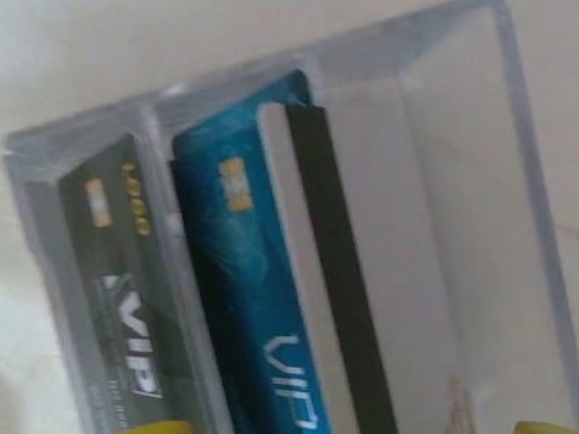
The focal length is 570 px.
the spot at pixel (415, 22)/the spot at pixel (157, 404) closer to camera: the spot at pixel (157, 404)
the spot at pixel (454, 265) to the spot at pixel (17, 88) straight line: 0.132 metres
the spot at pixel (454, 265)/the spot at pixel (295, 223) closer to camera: the spot at pixel (295, 223)
